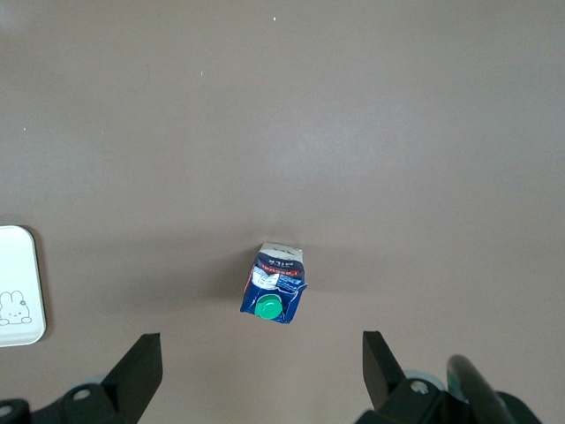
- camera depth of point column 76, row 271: 62.0cm.
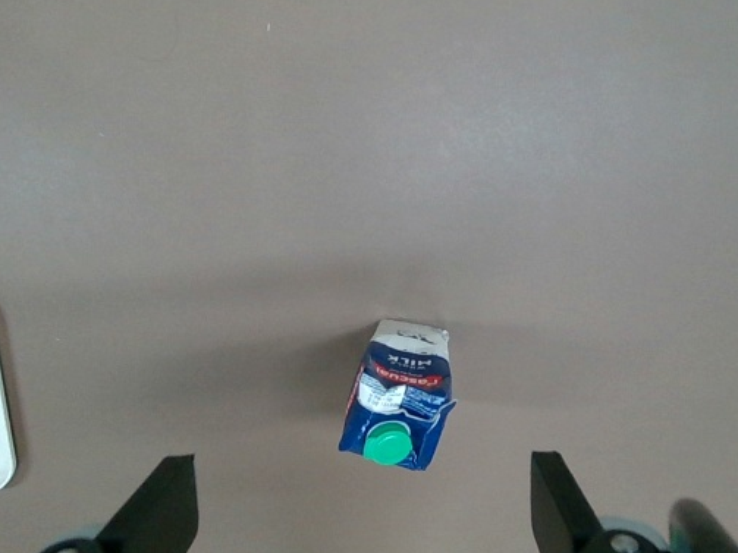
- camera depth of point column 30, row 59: 58.2cm.
